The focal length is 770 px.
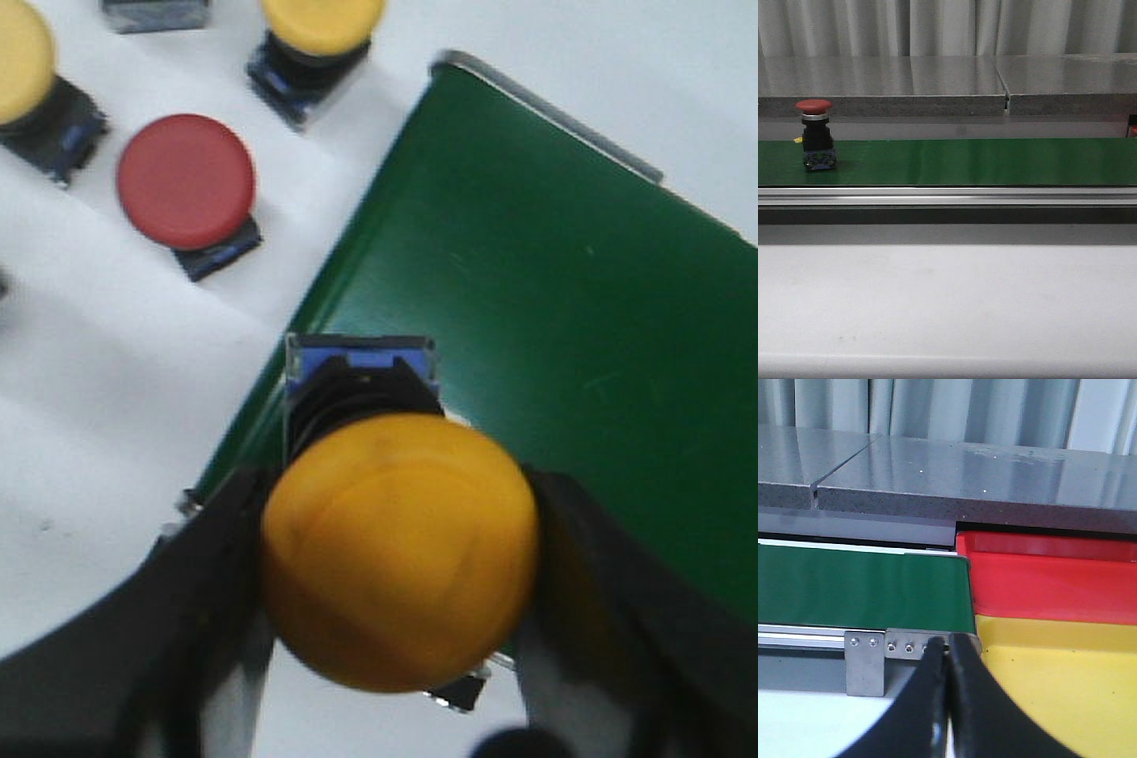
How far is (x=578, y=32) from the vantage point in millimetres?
313

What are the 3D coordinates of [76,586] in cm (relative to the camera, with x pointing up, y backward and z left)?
(-7.4, -28.7, 10.8)

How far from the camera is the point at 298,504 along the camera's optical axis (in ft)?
0.334

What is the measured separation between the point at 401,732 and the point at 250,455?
5.75 inches

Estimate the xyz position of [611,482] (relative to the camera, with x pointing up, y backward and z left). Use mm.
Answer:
(-32, -244, -73)

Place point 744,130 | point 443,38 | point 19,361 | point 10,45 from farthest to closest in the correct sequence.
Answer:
point 744,130 > point 443,38 > point 19,361 > point 10,45

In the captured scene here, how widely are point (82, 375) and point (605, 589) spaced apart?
24.1 centimetres

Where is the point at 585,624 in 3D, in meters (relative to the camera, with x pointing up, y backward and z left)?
(-0.028, -0.091, -0.024)

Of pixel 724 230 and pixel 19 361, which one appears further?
pixel 19 361

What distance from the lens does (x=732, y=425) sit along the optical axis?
24.9cm

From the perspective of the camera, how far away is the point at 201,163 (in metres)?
0.218

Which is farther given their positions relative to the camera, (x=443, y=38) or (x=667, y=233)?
(x=443, y=38)

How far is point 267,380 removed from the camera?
230 millimetres

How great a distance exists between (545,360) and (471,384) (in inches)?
0.98

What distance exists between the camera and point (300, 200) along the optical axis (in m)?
0.295

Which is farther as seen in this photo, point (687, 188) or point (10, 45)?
point (687, 188)

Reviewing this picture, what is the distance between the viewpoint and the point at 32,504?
0.932 feet

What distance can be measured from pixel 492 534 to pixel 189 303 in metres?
0.211

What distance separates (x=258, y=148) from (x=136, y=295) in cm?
7.2

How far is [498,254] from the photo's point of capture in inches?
9.36

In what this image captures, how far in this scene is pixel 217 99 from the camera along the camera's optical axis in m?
0.291

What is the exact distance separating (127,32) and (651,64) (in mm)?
210

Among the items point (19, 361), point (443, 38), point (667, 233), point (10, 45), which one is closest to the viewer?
point (10, 45)
